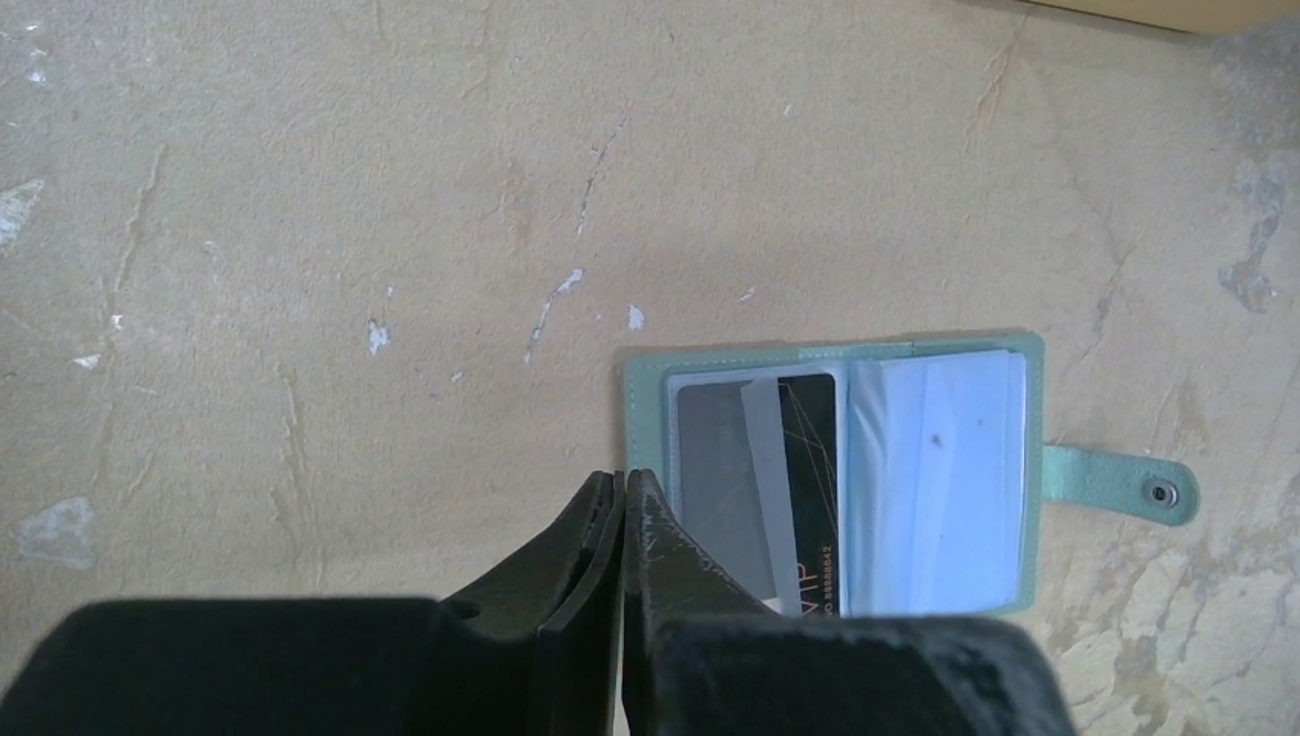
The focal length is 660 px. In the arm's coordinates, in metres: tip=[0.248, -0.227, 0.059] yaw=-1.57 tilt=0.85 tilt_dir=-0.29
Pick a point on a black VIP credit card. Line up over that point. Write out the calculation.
Black VIP credit card: at (805, 391)
Where the gripper would land: (581, 454)
Offset right in the image: about 0.069 m
Offset up in the image: about 0.018 m
Image right, in the arm's axes = (cos(yaw), sin(yaw)) = (cos(-1.57), sin(-1.57)) = (0.001, -1.000)
Image up, in the arm's axes = (-sin(yaw), cos(yaw)) = (1.000, 0.001)
Move = offset right * image right + offset up * image up = 0.069 * (0.001, -1.000) + 0.018 * (1.000, 0.001) = (0.018, -0.069) m
Target = tip + move = (0.248, -0.227) + (0.018, -0.069) = (0.266, -0.296) m
Distance to move = sqrt(0.018^2 + (-0.069)^2) = 0.071 m
Already lined up (within 0.02 m)? 0.071 >= 0.02, so no
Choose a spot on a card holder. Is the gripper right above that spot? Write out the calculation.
Card holder: at (859, 502)
Where the gripper would land: (581, 454)
Offset right in the image: about 0.090 m
Offset up in the image: about -0.018 m
Image right, in the arm's axes = (cos(yaw), sin(yaw)) = (cos(-1.57), sin(-1.57)) = (0.001, -1.000)
Image up, in the arm's axes = (-sin(yaw), cos(yaw)) = (1.000, 0.001)
Move = offset right * image right + offset up * image up = 0.090 * (0.001, -1.000) + (-0.018) * (1.000, 0.001) = (-0.018, -0.090) m
Target = tip + move = (0.248, -0.227) + (-0.018, -0.090) = (0.230, -0.317) m
Distance to move = sqrt((-0.018)^2 + (-0.090)^2) = 0.092 m
Lined up (within 0.02 m)? 0.092 >= 0.02, so no
